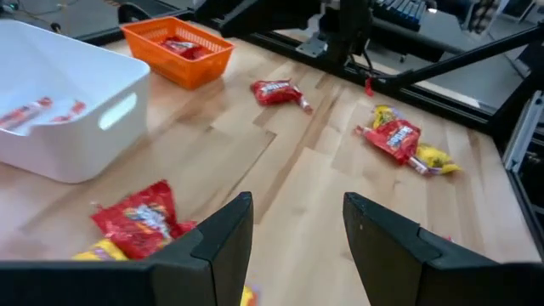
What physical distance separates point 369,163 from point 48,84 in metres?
0.44

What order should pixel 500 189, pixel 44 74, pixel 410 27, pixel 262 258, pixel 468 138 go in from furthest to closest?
pixel 410 27, pixel 468 138, pixel 500 189, pixel 44 74, pixel 262 258

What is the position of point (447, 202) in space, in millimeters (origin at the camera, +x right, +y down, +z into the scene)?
(235, 64, 370)

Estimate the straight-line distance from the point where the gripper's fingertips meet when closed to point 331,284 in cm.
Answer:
17.9

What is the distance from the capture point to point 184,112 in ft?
1.30

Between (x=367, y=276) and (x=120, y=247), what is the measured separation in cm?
21.0

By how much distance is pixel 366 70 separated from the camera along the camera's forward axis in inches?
24.07

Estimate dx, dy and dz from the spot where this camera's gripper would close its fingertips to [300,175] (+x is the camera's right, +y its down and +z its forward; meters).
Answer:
(0.023, 0.006, 0.240)

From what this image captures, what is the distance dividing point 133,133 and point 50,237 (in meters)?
0.14

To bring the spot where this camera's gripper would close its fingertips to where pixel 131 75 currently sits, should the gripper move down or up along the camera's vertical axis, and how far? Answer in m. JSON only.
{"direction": "up", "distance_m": 0.114}

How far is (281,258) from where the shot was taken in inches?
10.27

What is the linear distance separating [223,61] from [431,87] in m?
0.49

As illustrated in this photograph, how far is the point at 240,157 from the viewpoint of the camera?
351 mm

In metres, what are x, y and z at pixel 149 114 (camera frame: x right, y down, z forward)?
(-0.172, -0.057, 0.376)

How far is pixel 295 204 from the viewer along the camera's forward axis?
313mm

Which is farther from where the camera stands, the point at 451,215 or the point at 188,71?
the point at 188,71

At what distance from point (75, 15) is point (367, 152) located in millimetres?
3242

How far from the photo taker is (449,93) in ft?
2.13

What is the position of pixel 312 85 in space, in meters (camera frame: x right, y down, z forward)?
(0.075, -0.139, 0.547)

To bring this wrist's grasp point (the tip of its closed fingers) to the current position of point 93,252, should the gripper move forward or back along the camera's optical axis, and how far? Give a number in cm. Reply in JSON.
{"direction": "forward", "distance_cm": 10.4}

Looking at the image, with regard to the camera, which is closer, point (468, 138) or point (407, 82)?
point (468, 138)

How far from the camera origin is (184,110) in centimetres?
40.2

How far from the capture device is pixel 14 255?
0.705 feet

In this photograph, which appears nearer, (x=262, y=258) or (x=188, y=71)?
(x=262, y=258)

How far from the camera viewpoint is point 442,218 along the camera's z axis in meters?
0.35

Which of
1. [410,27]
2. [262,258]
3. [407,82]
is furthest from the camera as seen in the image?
[410,27]
